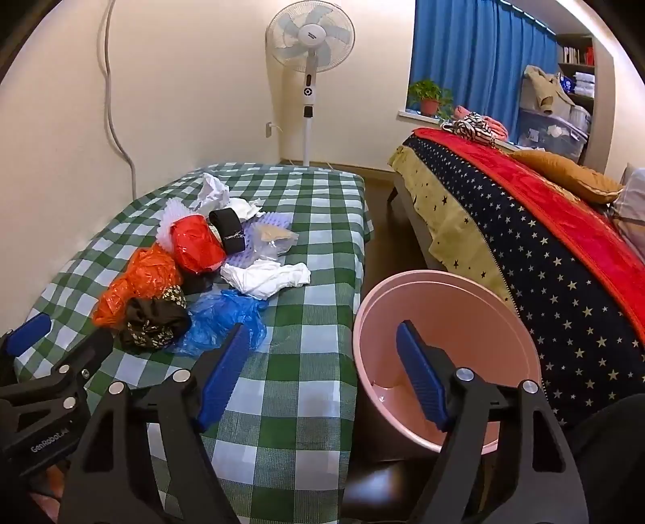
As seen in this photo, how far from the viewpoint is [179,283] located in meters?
0.24

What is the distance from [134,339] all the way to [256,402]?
0.416ft

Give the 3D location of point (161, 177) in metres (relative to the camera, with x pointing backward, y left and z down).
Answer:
(-0.487, 0.395, -0.215)

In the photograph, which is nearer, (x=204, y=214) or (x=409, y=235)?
(x=204, y=214)

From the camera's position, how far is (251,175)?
1.823ft

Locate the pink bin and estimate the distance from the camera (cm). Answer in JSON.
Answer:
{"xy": [476, 290], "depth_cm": 30.7}

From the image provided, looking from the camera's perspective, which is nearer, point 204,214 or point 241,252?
point 241,252

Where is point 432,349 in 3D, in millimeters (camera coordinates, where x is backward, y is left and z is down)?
(-86, -43, 33)

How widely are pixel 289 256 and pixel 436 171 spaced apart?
1.836ft

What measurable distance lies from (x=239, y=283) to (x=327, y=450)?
17.6 centimetres

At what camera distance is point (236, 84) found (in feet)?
2.38

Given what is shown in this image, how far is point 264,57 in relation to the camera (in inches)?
34.52

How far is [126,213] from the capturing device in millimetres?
361

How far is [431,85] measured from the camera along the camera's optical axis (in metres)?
1.29

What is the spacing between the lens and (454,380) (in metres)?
0.07

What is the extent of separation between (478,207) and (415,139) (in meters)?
0.65

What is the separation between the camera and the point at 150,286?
20.1 centimetres

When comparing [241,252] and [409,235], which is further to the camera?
[409,235]
